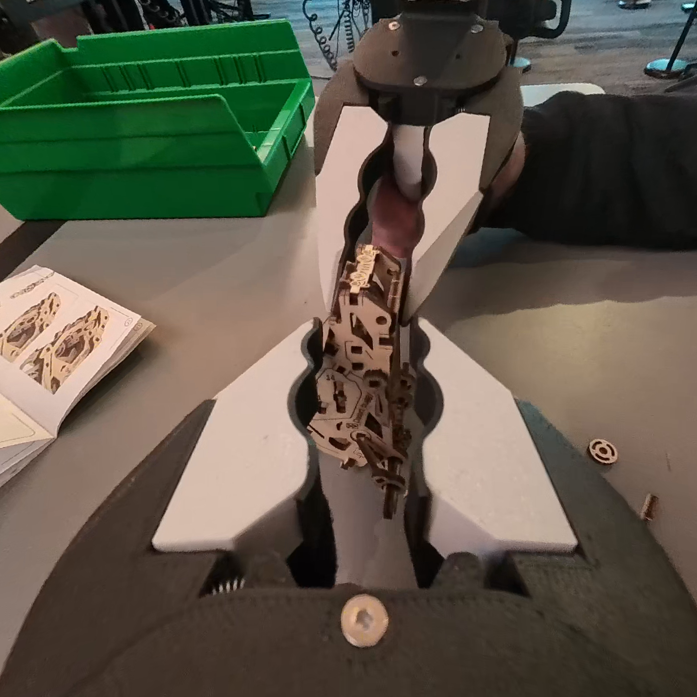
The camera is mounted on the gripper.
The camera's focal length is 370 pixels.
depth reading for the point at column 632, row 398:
19.9 cm
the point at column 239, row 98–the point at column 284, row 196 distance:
17.2 cm
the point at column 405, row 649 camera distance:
4.5 cm
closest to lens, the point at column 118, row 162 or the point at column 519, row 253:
the point at column 519, row 253
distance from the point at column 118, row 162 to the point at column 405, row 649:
39.7 cm
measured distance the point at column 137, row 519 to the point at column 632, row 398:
23.6 cm
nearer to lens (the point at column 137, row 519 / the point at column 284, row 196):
the point at column 137, row 519
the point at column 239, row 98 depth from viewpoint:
45.5 cm
